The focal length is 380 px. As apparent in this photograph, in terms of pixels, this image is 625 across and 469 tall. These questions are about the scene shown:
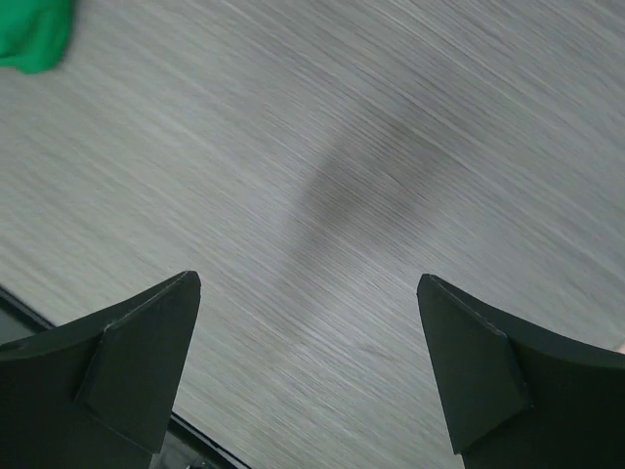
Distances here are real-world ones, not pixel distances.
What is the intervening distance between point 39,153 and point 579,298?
0.390 metres

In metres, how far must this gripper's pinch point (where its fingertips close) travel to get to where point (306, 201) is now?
0.115

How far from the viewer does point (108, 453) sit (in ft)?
0.282

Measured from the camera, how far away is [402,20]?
0.225 meters

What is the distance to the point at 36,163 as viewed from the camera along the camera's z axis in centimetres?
28.4

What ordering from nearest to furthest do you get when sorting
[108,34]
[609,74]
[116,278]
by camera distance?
1. [609,74]
2. [108,34]
3. [116,278]

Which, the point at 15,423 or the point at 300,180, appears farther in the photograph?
the point at 300,180

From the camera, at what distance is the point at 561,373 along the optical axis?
63 mm

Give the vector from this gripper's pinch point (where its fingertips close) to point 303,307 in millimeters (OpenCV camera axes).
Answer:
(-5, 34, 125)

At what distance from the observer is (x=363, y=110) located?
0.240m

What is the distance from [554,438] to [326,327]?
212 mm

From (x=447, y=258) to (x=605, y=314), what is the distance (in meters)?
0.105

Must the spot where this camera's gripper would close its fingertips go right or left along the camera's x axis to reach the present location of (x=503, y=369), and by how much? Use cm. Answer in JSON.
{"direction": "right", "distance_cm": 4.4}

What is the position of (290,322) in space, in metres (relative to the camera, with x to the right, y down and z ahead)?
(-0.017, 0.064, 0.278)

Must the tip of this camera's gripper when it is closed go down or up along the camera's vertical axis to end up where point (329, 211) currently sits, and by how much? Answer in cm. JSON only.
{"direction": "up", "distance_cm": 3.3}

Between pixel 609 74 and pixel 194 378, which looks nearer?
pixel 609 74

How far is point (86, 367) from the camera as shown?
7.6 cm

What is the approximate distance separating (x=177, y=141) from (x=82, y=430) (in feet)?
0.721

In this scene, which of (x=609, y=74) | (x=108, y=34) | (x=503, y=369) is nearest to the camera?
(x=503, y=369)

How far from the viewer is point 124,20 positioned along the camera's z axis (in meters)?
0.251

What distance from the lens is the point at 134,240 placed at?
0.934ft

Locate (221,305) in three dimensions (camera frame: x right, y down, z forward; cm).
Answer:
(-6.9, 5.3, 28.4)

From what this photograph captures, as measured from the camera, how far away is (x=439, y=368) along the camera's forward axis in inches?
4.88

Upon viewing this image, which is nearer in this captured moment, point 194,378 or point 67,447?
point 67,447

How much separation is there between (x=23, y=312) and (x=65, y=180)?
0.407 feet

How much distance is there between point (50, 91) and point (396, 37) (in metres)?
0.242

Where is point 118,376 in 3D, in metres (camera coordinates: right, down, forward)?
(-0.045, 0.033, 0.088)
